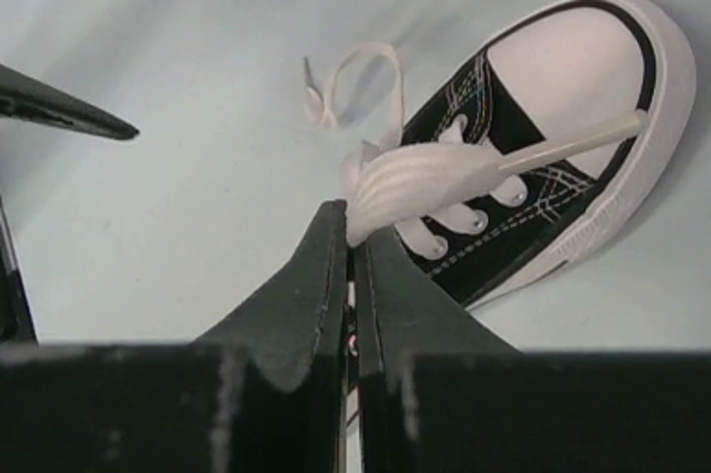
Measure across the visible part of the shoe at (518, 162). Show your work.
Actual size ≈ 9.2 cm
Opposite edges: (491, 41), (544, 276)
Apparent size = √((544 - 491)² + (276 - 41)²) = 241 px
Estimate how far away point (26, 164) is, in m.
0.54
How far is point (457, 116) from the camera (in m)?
0.28
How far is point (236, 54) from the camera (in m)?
0.42
